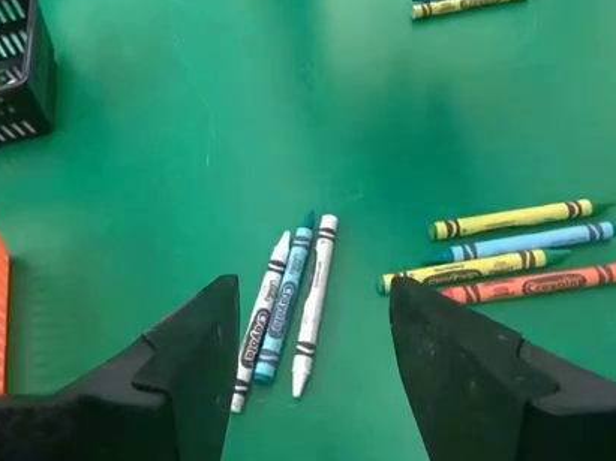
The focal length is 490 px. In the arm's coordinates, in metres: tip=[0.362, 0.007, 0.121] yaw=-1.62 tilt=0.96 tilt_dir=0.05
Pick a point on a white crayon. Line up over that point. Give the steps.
White crayon: pixel (260, 318)
Going straight down, the gripper lands at: (336, 416)
Offset right in the picture ≈ -0.033 m
Offset up in the picture ≈ 0.042 m
Picture right, in the arm's axes = (cos(yaw), sin(yaw)) = (cos(-1.62), sin(-1.62)) = (-0.049, -0.999)
Picture up, in the arm's axes = (-sin(yaw), cos(yaw)) = (0.999, -0.049)
Move = offset right × picture right + offset up × picture up = -0.033 × (-0.049, -0.999) + 0.042 × (0.999, -0.049) = (0.044, 0.031) m
Goal = tip + move = (0.362, 0.007) + (0.044, 0.031) = (0.406, 0.038) m
Distance to move = √(0.044² + 0.031²) = 0.054 m
Lined up before moving (within 0.02 m)? 0.054 ≥ 0.02, so no
